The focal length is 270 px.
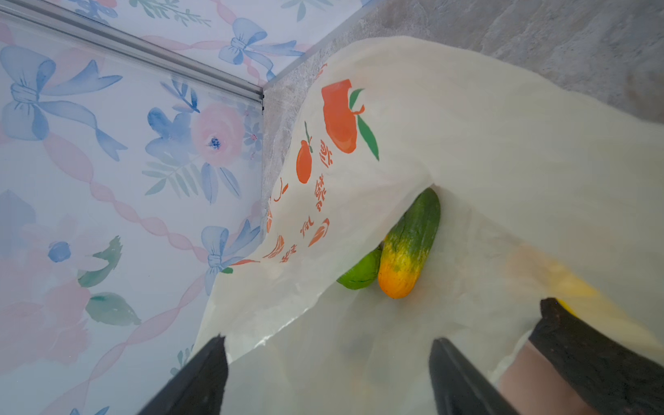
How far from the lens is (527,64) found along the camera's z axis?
26.1cm

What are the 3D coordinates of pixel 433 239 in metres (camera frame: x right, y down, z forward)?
(0.111, 0.032, 0.302)

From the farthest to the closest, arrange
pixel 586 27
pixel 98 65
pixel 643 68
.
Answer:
1. pixel 98 65
2. pixel 586 27
3. pixel 643 68

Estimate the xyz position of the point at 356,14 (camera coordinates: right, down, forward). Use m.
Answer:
(0.040, -0.304, 0.448)

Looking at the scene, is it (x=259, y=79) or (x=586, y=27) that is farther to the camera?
(x=259, y=79)

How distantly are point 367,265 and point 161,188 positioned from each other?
1.497ft

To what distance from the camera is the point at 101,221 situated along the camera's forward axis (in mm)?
481

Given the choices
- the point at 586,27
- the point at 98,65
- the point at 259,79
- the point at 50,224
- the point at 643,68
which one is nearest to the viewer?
the point at 643,68

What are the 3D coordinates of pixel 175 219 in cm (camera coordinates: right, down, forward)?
(-32.4, 2.2, 56.5)

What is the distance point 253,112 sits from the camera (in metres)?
0.70

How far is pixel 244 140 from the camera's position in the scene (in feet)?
2.25

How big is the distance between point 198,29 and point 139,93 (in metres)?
0.17

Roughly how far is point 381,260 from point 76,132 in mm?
555

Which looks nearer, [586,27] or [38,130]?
[586,27]

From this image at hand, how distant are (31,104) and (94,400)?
0.47 meters

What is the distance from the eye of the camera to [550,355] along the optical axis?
178 millimetres

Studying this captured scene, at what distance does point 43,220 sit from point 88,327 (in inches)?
7.03

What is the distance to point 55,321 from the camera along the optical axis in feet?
1.41

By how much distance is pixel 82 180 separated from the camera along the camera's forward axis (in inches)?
18.46

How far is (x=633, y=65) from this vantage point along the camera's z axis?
0.21 meters

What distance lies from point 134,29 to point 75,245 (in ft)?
1.24

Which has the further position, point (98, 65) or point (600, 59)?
point (98, 65)

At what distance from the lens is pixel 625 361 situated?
14.9 centimetres
